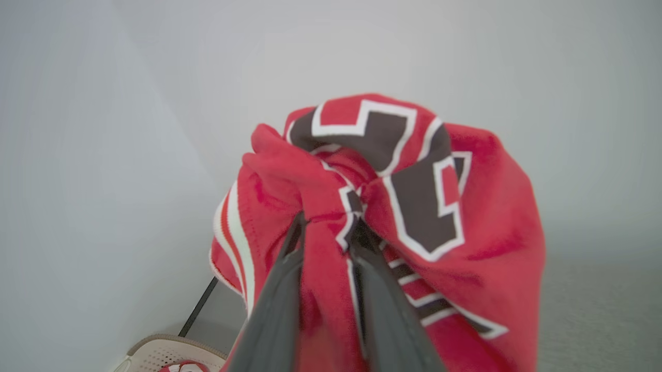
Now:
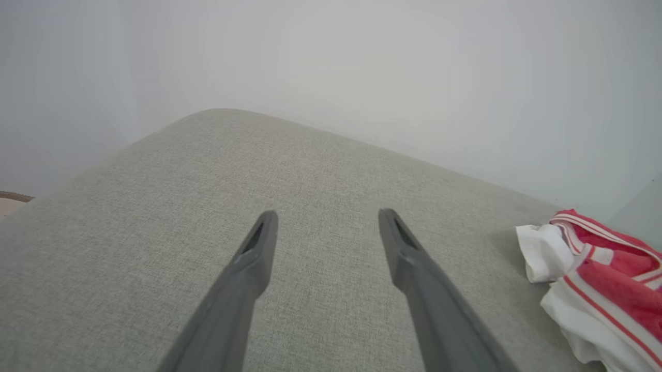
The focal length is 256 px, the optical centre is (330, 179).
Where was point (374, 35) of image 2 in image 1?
[501, 126]
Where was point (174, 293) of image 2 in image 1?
out of view
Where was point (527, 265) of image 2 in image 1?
out of view
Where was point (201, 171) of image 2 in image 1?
out of view
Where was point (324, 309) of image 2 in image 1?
out of view
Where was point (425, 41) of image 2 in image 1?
[587, 125]
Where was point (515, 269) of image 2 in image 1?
out of view
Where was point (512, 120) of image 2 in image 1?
out of view
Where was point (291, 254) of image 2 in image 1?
out of view
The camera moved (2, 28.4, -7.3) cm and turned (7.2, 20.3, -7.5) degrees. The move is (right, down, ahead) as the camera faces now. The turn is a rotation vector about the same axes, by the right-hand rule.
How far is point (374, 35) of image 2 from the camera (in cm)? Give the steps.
Match in image 1: (501, 126)
Lens distortion: small
Without the rotation = (501, 126) rotated by (-7.2, -20.3, 7.5) degrees = (393, 178)
Disparity in y = 178 − 35 = 143 px
Pixels from centre = 178 − 179 = -1 px
Depth = (focal length × move down − pixels from centre × move ahead) / disparity = (256 × 28.4 − (-1) × (-7.3)) / 143 = (7270.4 − 7.3) / 143 = 7263.1 / 143 = 50.8 cm
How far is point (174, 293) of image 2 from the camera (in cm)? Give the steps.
Match in image 1: out of view, so can't triangulate
Depth ≈ 18.2 cm
